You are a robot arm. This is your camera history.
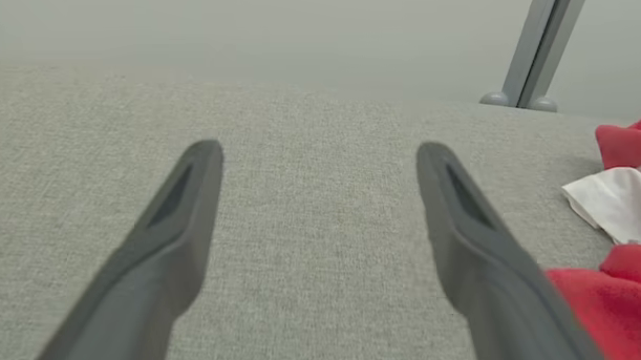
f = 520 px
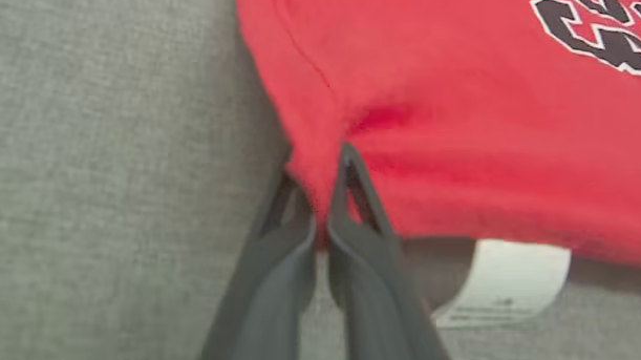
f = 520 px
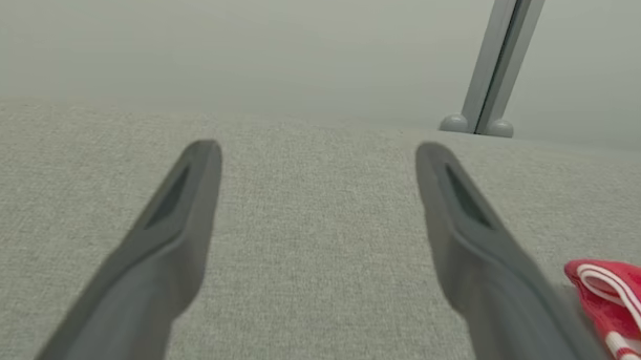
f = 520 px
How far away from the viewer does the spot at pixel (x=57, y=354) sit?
about 6.7 cm
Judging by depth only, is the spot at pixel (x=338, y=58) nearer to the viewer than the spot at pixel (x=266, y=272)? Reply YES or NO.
NO
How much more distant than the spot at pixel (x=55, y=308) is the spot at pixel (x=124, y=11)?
about 42.7 cm
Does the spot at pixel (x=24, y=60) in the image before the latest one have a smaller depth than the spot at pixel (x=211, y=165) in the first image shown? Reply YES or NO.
NO
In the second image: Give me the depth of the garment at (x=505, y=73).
about 17.8 cm
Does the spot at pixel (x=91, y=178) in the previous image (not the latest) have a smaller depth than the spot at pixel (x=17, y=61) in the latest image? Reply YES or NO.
YES
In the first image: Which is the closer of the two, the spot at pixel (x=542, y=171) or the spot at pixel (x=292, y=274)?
the spot at pixel (x=292, y=274)
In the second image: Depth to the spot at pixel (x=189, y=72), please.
about 14.7 cm
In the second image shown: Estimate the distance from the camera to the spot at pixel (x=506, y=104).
about 16.7 cm
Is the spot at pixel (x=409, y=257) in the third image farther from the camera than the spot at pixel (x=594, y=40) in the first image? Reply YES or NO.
NO
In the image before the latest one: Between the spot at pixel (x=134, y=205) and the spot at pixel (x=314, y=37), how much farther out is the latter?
about 3.3 cm
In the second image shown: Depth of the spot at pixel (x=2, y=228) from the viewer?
about 11.5 cm
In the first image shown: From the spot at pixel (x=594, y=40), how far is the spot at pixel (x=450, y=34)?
about 19.4 cm
